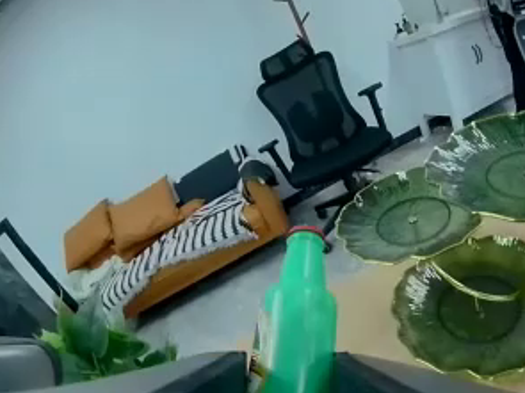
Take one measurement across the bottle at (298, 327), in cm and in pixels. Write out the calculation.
Physical size ≈ 3.1 cm
Opposite edges: (259, 325), (335, 330)
Size in the image = sqrt((335 - 259)^2 + (330 - 325)^2) = 76 px
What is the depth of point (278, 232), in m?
1.499
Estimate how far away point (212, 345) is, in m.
1.263
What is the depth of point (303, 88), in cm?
155.7
